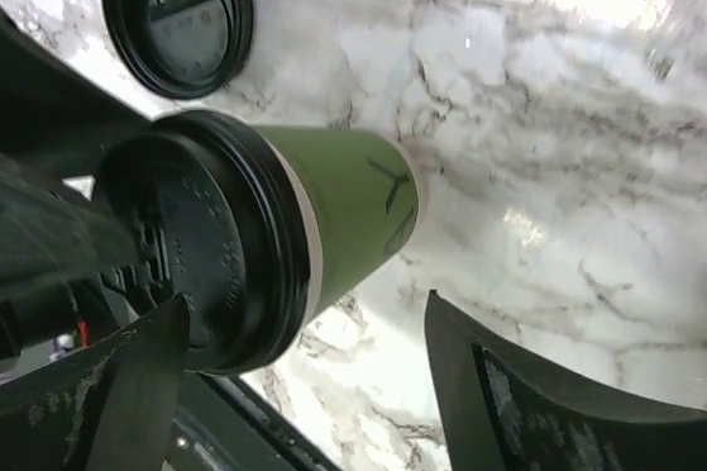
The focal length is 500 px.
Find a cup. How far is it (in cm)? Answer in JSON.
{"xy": [262, 222], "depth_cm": 14.2}
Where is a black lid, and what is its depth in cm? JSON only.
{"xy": [177, 0], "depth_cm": 27.5}
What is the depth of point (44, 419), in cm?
7.4
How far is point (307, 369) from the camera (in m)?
0.318
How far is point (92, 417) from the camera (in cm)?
8.8
